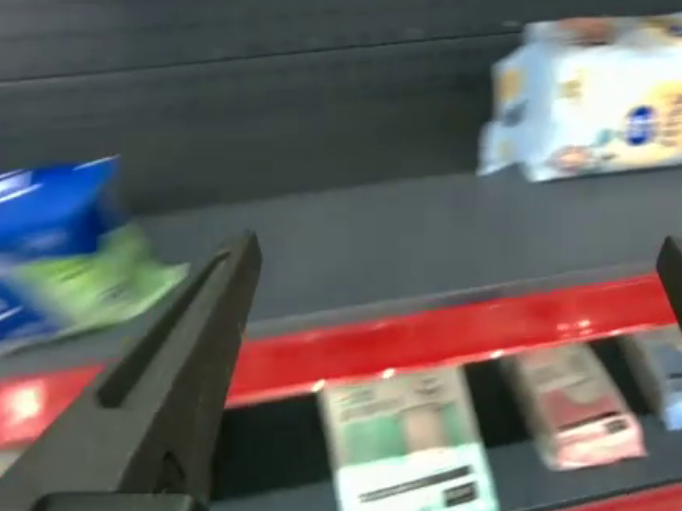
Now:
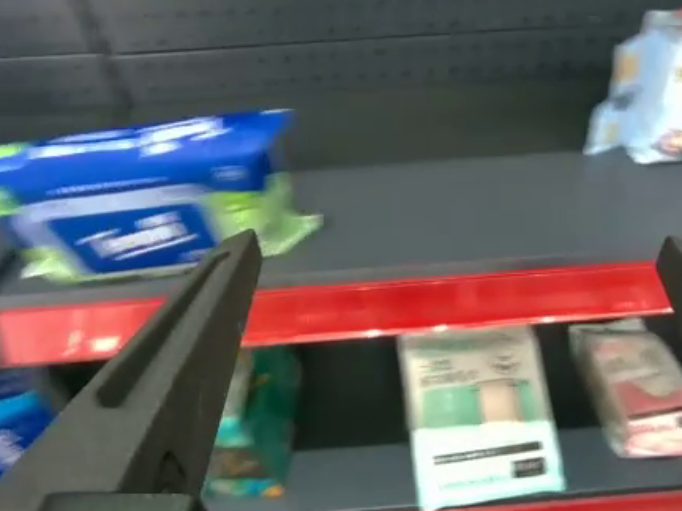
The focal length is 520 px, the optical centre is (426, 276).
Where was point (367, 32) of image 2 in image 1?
[242, 50]
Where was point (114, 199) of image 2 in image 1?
out of view
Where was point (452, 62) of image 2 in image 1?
[341, 78]
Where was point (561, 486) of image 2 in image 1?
[494, 510]
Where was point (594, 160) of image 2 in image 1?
[488, 180]
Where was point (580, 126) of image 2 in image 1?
[469, 146]
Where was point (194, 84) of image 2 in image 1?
[49, 115]
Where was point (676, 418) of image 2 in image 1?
[604, 425]
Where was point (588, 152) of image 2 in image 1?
[481, 172]
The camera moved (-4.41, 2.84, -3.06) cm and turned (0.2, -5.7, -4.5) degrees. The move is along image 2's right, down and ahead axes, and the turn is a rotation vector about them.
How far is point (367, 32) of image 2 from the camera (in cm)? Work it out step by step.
In image 1: (242, 50)
Lens distortion: small
Without the rotation = (242, 50) rotated by (-0.2, 5.7, 4.5) degrees = (316, 47)
Shift in x = 316 - 367 = -51 px
Pixels from centre = 316 - 426 = -110 px
Depth = (focal length · move right - pixels from centre · move ahead) / shift = (520 · (-4.41) - (-110) · (-3.06)) / (-51) = (-2293.2 - 336.6) / (-51) = -2629.8 / (-51) = 51.6 cm
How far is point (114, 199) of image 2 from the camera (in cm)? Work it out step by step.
In image 1: out of view, so can't triangulate
Depth by eye ≈ 29.5 cm
